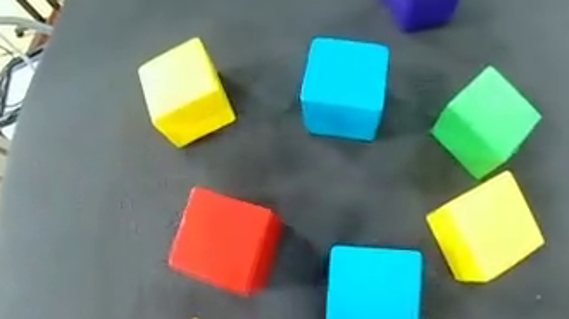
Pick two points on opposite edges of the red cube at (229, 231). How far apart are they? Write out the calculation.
True span ≈ 3.0 cm
Endpoints: (212, 284), (241, 199)
Apparent span = √((241 - 212)² + (284 - 199)²) = 90 px
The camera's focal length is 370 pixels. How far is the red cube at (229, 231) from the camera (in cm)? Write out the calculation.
Depth = focal length × true span / apparent span = 370 × 3.0 / 90 = 12.3 cm
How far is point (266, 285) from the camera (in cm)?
14.2
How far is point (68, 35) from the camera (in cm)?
17.4
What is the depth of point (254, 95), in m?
0.161
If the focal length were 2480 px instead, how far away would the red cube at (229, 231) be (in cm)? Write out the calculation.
Depth = focal length × true span / apparent span = 2480 × 3.0 / 90 = 82.7 cm
